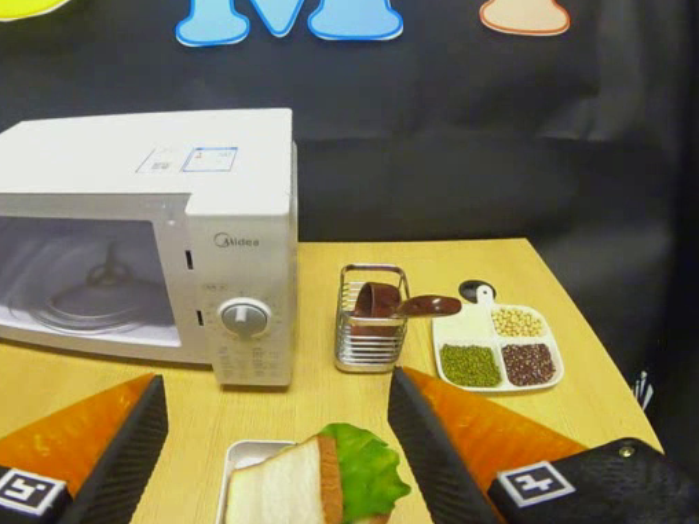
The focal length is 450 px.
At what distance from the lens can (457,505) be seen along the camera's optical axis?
0.09m

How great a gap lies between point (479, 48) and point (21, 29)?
751 millimetres

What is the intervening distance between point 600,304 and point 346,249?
1.919 ft

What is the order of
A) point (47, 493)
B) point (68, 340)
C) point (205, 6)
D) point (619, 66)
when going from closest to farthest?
point (47, 493) → point (68, 340) → point (205, 6) → point (619, 66)

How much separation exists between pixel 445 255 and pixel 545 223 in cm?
22.9

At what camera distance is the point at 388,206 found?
0.73 meters

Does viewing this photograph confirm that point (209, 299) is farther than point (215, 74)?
No

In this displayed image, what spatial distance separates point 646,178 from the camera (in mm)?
727

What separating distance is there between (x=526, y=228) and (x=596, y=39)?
420 mm

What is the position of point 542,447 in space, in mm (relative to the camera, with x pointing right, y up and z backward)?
(54, -59, -102)

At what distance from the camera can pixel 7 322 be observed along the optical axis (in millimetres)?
425

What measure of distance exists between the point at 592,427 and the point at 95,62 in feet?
2.88

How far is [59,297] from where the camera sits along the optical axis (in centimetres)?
46.0

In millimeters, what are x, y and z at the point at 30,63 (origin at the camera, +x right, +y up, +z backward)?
(-502, 345, -496)

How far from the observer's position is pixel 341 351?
48.4cm

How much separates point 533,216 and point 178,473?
28.40 inches

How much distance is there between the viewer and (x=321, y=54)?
0.58m

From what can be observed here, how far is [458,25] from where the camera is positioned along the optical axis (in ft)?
1.90

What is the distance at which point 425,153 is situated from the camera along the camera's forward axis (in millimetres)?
689

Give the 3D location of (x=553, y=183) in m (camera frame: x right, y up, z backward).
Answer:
(0.381, 0.146, -0.739)

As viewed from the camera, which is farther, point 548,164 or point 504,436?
point 548,164

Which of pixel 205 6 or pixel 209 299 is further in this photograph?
pixel 205 6

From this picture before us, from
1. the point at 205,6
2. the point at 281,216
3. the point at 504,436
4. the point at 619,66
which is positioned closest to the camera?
the point at 504,436
